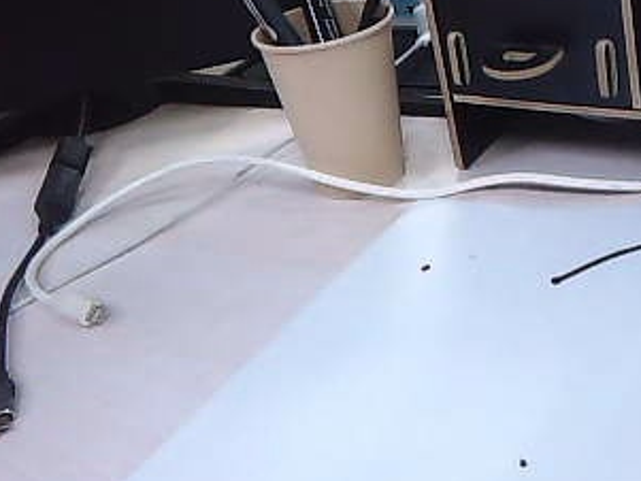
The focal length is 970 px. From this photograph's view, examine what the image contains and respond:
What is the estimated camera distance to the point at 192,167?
61.6 centimetres

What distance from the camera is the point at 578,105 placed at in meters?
0.463

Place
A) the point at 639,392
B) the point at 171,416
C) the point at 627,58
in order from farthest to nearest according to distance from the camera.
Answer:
the point at 627,58 > the point at 171,416 > the point at 639,392

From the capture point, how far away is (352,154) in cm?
51.7

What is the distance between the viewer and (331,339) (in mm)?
422

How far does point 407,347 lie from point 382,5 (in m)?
0.196

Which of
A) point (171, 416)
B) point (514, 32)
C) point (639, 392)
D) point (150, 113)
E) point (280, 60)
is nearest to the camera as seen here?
point (639, 392)

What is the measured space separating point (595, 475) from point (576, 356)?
64 millimetres

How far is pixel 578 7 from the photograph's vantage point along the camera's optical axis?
436mm

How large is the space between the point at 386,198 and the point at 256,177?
0.097 metres

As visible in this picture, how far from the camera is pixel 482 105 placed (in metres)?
0.499

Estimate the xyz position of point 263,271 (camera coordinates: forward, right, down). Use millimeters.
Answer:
(487, -28, 15)

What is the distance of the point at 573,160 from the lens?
0.508 meters

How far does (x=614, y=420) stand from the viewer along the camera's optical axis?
1.109ft

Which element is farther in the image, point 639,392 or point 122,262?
point 122,262

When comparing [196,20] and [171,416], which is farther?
[196,20]

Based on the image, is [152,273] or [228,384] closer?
[228,384]

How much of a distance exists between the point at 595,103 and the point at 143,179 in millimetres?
276

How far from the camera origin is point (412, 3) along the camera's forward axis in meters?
0.735

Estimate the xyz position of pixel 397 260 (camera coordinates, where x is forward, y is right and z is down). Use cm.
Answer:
(46.4, 3.6, 1.0)

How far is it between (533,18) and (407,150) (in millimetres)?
137

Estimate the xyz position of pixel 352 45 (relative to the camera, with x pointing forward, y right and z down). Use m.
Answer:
(0.481, 0.015, -0.097)

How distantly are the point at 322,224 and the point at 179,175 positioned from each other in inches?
5.25
